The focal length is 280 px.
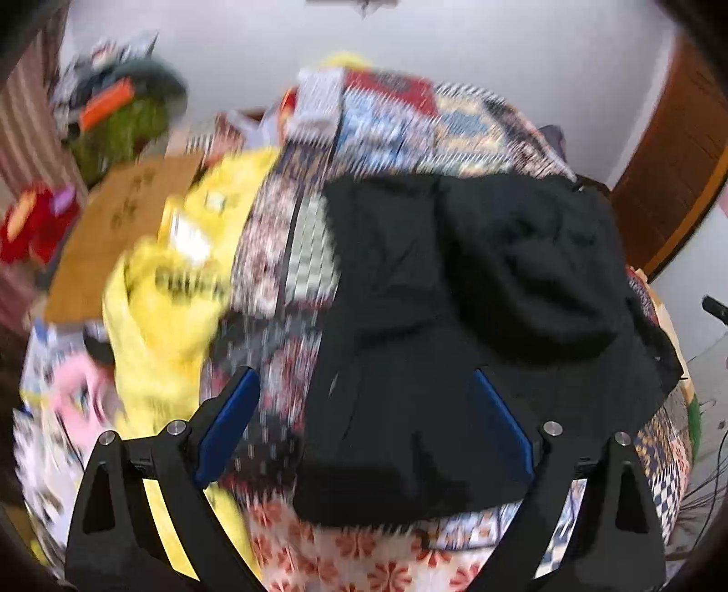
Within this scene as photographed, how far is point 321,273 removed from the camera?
357 mm

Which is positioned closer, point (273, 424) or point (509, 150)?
point (273, 424)

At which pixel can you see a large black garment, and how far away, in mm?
[455, 319], 269 mm

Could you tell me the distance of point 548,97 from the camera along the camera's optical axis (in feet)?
3.504

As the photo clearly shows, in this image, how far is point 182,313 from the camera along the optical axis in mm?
247

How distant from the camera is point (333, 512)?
173mm

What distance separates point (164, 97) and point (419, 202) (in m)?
1.561

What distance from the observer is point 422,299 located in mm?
278

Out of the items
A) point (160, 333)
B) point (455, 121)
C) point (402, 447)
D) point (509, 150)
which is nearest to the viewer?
point (402, 447)

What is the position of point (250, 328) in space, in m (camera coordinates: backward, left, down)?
(-0.276, 0.120, 0.038)

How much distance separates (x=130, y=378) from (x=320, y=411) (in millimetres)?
208

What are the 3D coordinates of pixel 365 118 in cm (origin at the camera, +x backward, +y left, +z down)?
(-47.2, -0.1, -33.7)

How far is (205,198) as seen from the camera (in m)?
0.387

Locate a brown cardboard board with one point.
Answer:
[114, 227]

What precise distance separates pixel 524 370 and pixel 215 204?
467 millimetres

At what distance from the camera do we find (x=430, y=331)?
10.33 inches

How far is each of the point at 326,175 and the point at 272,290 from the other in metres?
0.263

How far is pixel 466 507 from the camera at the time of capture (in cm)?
16.9

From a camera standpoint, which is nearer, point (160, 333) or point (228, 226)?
point (160, 333)

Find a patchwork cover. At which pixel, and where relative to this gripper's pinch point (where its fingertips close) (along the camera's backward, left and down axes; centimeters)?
(409, 118), offset (-38.6, -9.7, -40.9)
